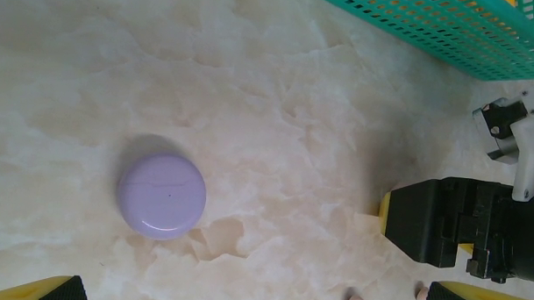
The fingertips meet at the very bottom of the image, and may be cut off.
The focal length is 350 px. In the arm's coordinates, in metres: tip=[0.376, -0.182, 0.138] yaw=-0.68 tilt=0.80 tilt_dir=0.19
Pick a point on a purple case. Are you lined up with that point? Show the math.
Purple case: pixel (161, 195)
Going straight down, the gripper lands at: (134, 252)
Error right in the image ~ 0.007 m
Error up in the image ~ 0.031 m
Image right, in the arm's axes = (cos(yaw), sin(yaw)) = (cos(-0.68), sin(-0.68)) = (0.778, -0.629)
Image up, in the arm's axes = (-sin(yaw), cos(yaw)) = (0.629, 0.778)
Move = error right * image right + error up * image up = 0.007 * (0.778, -0.629) + 0.031 * (0.629, 0.778) = (0.025, 0.020) m
Goal = tip + move = (0.376, -0.182) + (0.025, 0.020) = (0.401, -0.162) m
Length of the move = sqrt(0.025**2 + 0.020**2) = 0.032 m
Lined up (within 0.02 m)? 0.032 >= 0.02, so no
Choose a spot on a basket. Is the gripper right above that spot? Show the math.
Basket: pixel (399, 1)
Going straight down, the gripper lands at: (134, 252)
Error right in the image ~ 0.173 m
Error up in the image ~ 0.184 m
Image right, in the arm's axes = (cos(yaw), sin(yaw)) = (cos(-0.68), sin(-0.68)) = (0.778, -0.629)
Image up, in the arm's axes = (-sin(yaw), cos(yaw)) = (0.629, 0.778)
Move = error right * image right + error up * image up = 0.173 * (0.778, -0.629) + 0.184 * (0.629, 0.778) = (0.250, 0.034) m
Goal = tip + move = (0.376, -0.182) + (0.250, 0.034) = (0.626, -0.148) m
Length of the move = sqrt(0.250**2 + 0.034**2) = 0.252 m
Lined up (within 0.02 m)? 0.252 >= 0.02, so no
